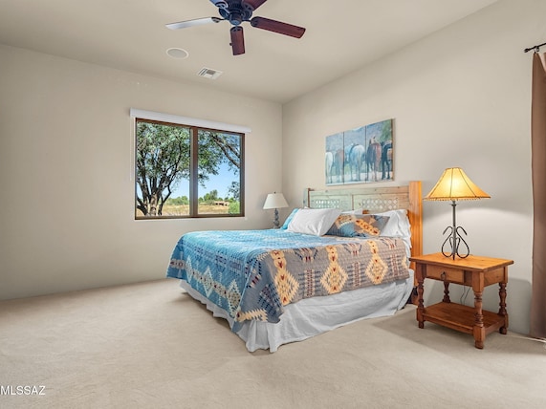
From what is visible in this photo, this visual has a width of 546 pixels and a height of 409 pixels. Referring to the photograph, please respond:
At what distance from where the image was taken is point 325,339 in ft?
7.91

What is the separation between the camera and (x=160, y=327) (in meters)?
2.64

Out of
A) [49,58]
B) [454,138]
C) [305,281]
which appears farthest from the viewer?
[49,58]

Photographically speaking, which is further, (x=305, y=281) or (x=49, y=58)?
(x=49, y=58)

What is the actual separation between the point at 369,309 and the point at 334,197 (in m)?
1.78

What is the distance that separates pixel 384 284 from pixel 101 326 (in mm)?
2580

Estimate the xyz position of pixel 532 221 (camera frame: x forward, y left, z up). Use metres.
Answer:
(2.51, -2.06, -0.13)

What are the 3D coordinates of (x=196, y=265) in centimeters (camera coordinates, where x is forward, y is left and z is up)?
(315, 78, -62)

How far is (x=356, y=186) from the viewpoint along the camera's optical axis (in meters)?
4.07

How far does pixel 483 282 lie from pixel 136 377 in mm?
2426

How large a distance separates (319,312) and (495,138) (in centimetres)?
213

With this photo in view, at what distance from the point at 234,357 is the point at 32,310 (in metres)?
2.32

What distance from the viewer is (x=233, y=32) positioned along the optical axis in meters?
2.55

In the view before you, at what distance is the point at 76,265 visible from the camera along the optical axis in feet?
12.3

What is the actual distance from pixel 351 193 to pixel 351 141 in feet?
2.21

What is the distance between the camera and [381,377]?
188 cm

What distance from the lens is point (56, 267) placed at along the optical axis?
362 cm

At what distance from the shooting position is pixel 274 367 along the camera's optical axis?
79.2 inches

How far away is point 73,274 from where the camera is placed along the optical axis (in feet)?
12.2

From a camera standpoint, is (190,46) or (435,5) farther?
(190,46)

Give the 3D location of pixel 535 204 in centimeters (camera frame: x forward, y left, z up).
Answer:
(243, -201, 0)

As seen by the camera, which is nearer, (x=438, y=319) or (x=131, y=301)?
(x=438, y=319)

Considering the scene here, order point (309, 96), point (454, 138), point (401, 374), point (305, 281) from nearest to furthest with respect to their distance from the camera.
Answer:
point (401, 374), point (305, 281), point (454, 138), point (309, 96)
